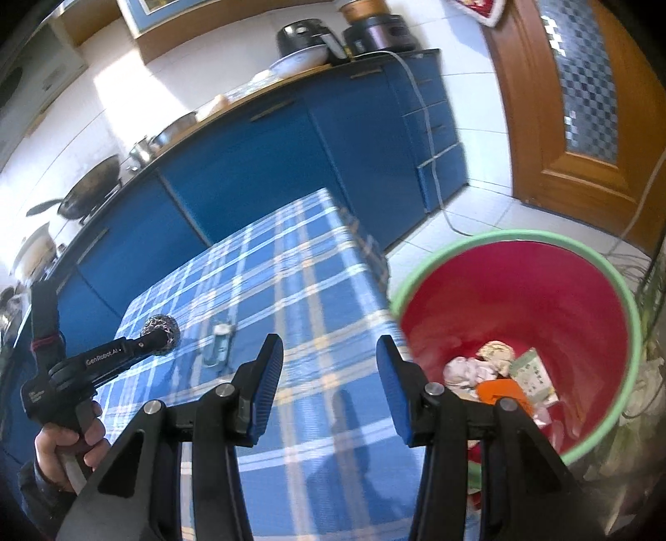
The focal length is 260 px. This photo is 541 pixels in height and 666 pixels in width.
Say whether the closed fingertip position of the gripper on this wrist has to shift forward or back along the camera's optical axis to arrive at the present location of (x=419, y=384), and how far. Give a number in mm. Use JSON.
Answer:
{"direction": "back", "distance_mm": 49}

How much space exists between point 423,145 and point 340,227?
90.0 cm

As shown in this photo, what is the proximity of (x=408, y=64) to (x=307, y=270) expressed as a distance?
3.383ft

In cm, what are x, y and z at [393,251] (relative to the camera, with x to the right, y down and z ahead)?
(28.0, -10.4, 110.5)

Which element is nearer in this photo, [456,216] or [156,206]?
[156,206]

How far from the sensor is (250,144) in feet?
2.056

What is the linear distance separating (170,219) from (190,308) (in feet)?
1.290

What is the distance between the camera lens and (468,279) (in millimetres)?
265

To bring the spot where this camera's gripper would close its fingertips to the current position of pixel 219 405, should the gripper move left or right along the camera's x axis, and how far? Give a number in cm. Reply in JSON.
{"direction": "left", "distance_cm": 3.6}

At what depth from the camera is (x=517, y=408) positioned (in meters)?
0.059

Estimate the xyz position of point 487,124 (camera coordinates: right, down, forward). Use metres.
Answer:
(0.738, -0.710, 0.875)

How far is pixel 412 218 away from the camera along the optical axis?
42.89 inches

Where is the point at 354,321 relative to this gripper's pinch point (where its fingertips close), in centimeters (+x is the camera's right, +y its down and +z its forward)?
(1.9, 0.1, 7.7)

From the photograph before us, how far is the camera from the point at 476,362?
33.3 cm

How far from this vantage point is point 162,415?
0.059 m

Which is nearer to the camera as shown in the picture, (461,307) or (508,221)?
(461,307)

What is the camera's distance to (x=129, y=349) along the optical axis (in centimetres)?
16.3

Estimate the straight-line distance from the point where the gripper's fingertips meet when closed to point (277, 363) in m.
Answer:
0.033

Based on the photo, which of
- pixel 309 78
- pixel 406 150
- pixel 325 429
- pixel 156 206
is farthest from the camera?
pixel 406 150

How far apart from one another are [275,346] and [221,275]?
11.98 inches

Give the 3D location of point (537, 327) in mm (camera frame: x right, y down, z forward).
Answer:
(291, 73, 266)

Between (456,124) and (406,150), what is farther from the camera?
(456,124)

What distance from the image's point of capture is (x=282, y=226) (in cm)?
40.2

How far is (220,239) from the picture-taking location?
2.280 feet

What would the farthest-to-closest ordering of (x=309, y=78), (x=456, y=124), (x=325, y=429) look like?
(x=456, y=124) → (x=309, y=78) → (x=325, y=429)

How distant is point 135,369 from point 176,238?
0.430 m

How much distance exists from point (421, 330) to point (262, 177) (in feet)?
2.031
